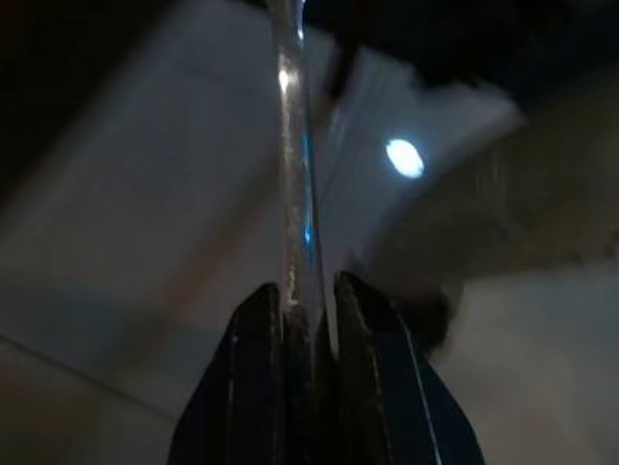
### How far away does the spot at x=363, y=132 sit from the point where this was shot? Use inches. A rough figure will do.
Its depth is about 42 inches.

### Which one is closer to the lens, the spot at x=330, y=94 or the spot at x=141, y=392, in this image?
That's the spot at x=141, y=392.

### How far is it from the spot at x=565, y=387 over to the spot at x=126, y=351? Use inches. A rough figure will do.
~25 inches

